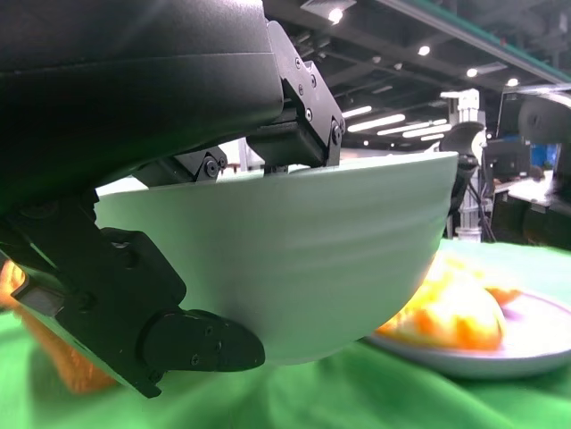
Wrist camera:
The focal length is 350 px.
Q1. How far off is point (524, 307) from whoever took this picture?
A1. 13.7 inches

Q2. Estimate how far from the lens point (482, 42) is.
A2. 182.9 inches

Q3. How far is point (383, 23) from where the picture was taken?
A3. 171.9 inches

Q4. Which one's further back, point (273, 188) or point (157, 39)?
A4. Point (273, 188)

